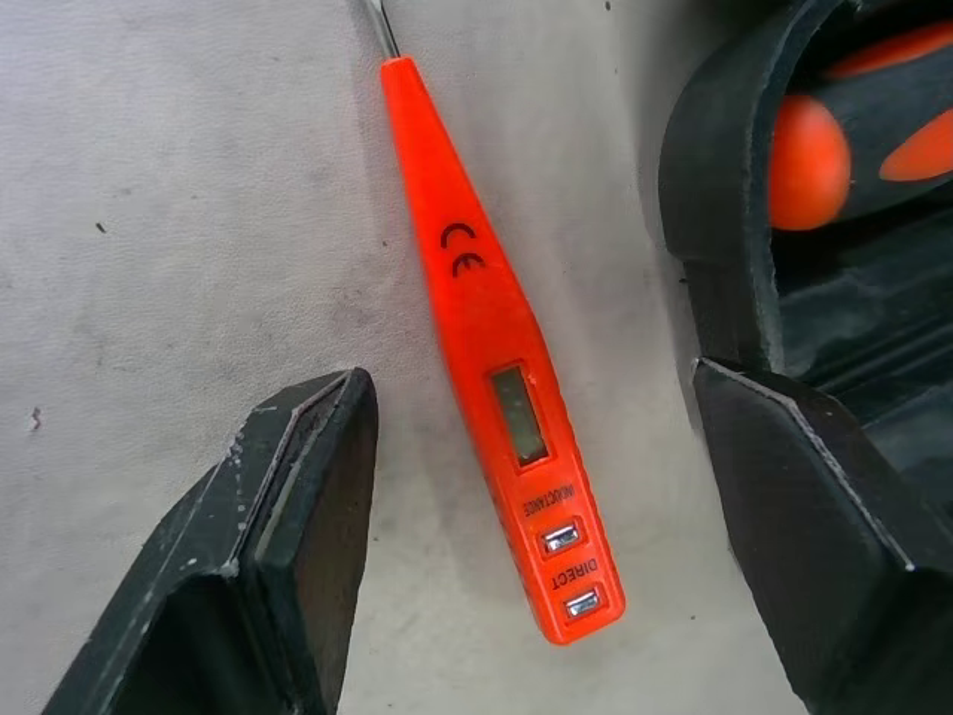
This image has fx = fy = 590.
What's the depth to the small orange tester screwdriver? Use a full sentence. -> The camera depth at the small orange tester screwdriver is 10 centimetres.
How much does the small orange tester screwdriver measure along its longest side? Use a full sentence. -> Measured end to end, the small orange tester screwdriver is approximately 11 centimetres.
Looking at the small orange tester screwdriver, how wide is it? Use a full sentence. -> The small orange tester screwdriver is roughly 2 centimetres across.
